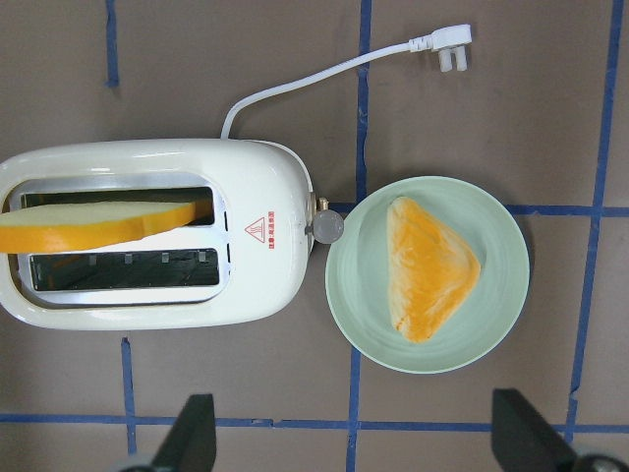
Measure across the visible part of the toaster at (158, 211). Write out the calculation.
True size ≈ 12.6 cm
Endpoints: (158, 140), (158, 327)
Apparent size = 327 - 140 = 187 px
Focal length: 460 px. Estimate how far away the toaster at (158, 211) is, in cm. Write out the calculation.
Distance from the camera = focal length × true size / apparent size = 460 × 12.6 / 187 = 31.0 cm
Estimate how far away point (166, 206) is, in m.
0.294
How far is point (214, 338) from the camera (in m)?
0.480
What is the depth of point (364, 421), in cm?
49.3
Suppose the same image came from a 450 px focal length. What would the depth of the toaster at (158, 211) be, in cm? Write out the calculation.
Distance from the camera = focal length × true size / apparent size = 450 × 12.6 / 187 = 30.3 cm
